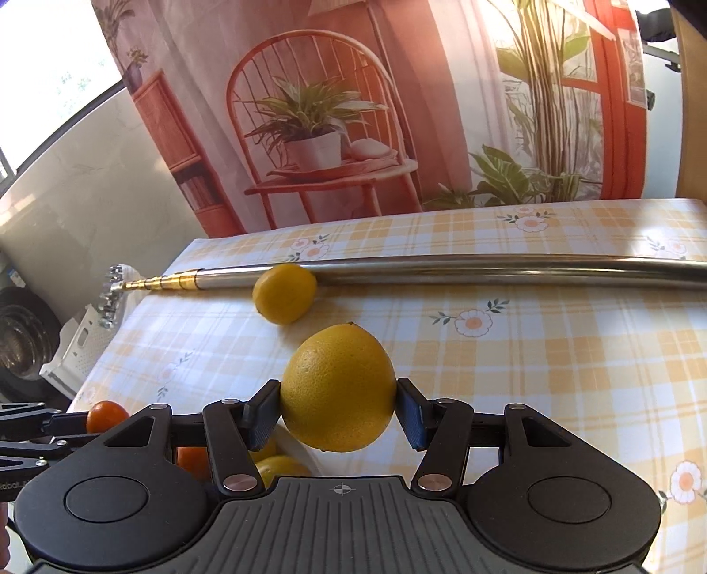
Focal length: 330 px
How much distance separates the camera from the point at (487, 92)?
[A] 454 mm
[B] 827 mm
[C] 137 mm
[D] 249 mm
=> [A] 454 mm
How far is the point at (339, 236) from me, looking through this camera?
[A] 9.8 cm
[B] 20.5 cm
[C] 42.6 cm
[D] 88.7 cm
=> [C] 42.6 cm
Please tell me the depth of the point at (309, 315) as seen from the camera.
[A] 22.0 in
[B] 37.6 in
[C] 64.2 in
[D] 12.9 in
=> [D] 12.9 in
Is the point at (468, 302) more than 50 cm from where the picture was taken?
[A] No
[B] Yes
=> [A] No
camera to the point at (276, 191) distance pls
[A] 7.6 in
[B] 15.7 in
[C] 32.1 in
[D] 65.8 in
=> [C] 32.1 in
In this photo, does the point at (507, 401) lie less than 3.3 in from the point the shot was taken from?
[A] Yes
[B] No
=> [B] No
